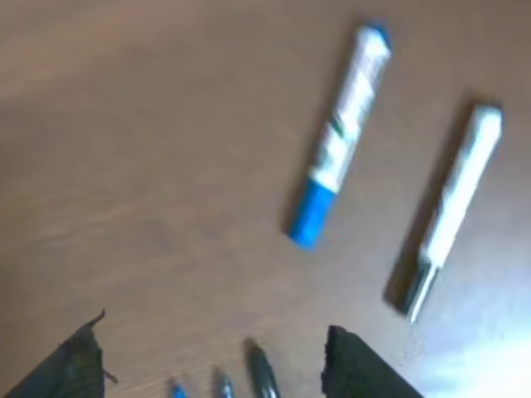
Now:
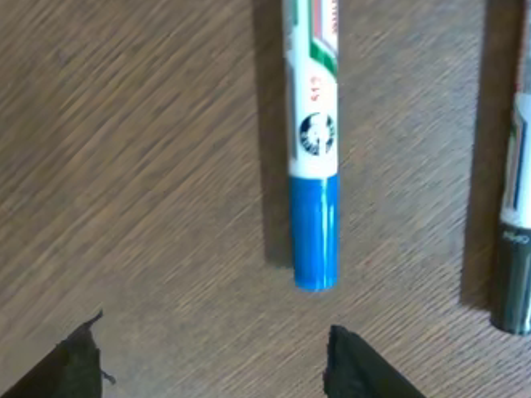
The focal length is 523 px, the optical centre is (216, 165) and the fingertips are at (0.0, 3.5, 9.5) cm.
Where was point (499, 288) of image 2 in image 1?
[405, 292]
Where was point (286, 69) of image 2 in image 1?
[326, 129]
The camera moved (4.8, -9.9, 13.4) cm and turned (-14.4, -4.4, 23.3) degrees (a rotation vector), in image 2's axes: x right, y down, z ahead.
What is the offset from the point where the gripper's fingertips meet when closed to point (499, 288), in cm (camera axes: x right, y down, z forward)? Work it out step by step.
Match in image 1: (405, 292)
Lens distortion: small
Without the rotation = (405, 292) rotated by (14.4, 4.4, -23.3) degrees = (458, 69)
Parallax in y = 69 - 288 = -219 px
Pixels from centre = 69 - 165 = -96 px
Depth = (focal length · move down - pixels from centre · move ahead) / parallax = (523 · (-9.9) - (-96) · 13.4) / (-219) = (-5177.7 - (-1286.4)) / (-219) = -3891.3 / (-219) = 17.8 cm
Right of the camera = (x - centre x) · depth / focal length = (499 - 216) · 17.8 / 523 = 9.6 cm
Down from the camera = (y - centre y) · depth / focal length = (288 - 165) · 17.8 / 523 = 4.2 cm
From the fingertips = (right, down, depth) - fingertips = (9.6, 4.2, 17.8) - (0.0, 3.5, 9.5) = (9.6, 0.7, 8.3) cm
Is that point where the fingertips would close? no
